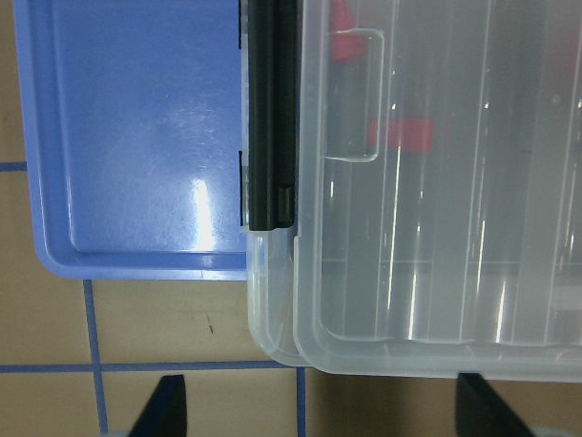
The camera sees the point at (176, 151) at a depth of 18.6 in.
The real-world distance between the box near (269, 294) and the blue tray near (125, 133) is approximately 10.3 in.
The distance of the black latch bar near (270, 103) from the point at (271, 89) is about 0.4 in.
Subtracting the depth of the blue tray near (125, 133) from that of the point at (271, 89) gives -7.0 in.
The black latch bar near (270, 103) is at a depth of 11.6 in.
